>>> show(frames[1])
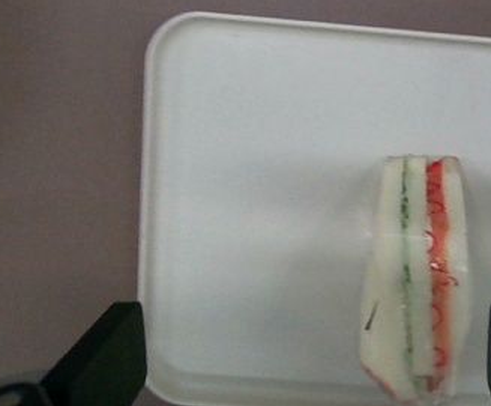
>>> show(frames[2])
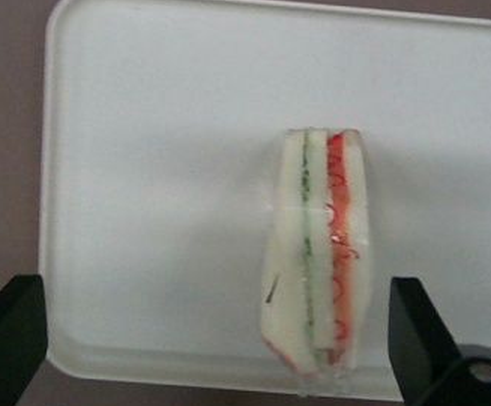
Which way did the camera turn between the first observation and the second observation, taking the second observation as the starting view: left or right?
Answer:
left
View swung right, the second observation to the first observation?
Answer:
no
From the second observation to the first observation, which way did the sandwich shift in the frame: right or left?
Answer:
right
